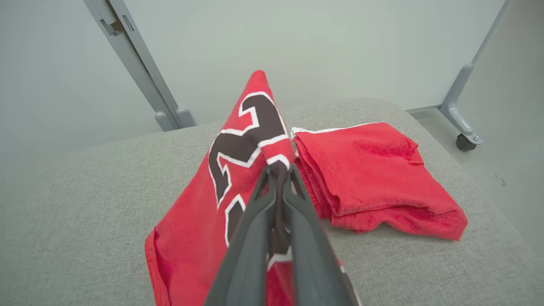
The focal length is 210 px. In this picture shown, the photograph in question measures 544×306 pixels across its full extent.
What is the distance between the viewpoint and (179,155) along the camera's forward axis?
330 millimetres

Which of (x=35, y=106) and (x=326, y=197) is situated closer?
(x=326, y=197)

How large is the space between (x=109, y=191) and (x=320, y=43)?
57.2 centimetres

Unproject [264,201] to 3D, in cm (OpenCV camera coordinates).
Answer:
(-0.3, 1.8, 7.9)

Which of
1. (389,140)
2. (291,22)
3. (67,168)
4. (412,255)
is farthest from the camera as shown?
(291,22)

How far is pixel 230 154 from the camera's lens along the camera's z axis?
0.121 m

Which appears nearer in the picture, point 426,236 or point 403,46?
point 426,236

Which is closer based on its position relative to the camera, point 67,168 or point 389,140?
point 389,140

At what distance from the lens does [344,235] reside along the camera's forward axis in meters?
0.228

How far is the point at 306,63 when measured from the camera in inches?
23.72

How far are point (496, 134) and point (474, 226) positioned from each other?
2.881 ft

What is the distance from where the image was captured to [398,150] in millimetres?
275

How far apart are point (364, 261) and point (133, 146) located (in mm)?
387

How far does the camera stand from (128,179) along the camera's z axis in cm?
30.4

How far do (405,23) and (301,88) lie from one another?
0.321 metres

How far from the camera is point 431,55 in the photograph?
63.6cm

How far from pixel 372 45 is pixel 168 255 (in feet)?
2.217

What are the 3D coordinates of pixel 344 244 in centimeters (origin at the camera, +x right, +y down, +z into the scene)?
(7.6, 9.7, 22.2)

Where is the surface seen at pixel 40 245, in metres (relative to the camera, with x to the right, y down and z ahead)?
(-0.287, 0.116, 0.245)

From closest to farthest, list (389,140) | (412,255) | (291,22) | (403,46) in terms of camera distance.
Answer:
(412,255) < (389,140) < (291,22) < (403,46)

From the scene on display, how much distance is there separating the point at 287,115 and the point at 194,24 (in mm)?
335

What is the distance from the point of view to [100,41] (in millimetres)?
489

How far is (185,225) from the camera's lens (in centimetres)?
18.2
